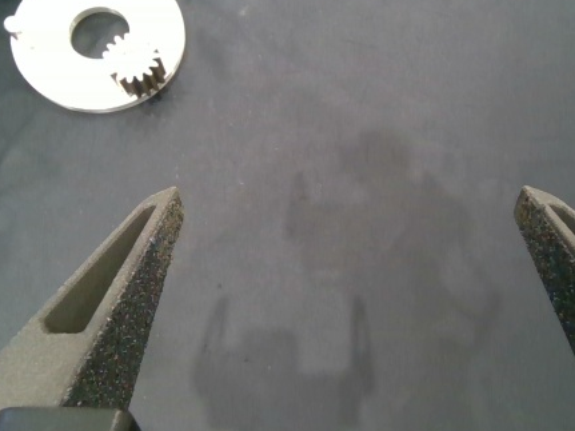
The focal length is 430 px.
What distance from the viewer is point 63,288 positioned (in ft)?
0.298

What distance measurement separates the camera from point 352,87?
0.376 m

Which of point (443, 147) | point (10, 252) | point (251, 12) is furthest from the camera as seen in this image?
point (251, 12)

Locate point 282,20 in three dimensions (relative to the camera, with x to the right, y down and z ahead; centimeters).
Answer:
(-0.4, -17.4, 38.8)

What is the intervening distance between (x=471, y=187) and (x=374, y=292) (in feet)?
0.405

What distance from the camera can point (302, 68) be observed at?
0.378 meters

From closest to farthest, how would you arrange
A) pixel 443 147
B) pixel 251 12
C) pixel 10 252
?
1. pixel 10 252
2. pixel 443 147
3. pixel 251 12

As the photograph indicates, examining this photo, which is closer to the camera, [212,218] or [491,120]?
[212,218]

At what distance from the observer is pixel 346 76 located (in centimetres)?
37.8

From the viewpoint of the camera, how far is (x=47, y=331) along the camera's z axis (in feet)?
0.261

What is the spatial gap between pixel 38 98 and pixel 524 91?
0.419m

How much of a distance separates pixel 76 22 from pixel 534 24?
0.414m

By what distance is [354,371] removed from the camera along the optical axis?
320mm

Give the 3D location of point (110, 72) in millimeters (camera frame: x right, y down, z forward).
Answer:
(-136, -110, 339)

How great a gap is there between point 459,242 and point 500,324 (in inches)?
2.83

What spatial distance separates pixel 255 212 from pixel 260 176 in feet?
0.099

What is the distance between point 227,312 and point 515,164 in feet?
0.890

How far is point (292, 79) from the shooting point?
375 mm

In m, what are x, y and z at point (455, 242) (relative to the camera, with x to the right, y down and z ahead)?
(0.137, 0.022, 0.346)

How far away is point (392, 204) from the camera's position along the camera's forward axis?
1.154ft

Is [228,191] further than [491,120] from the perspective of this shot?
No

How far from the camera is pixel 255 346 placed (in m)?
0.322
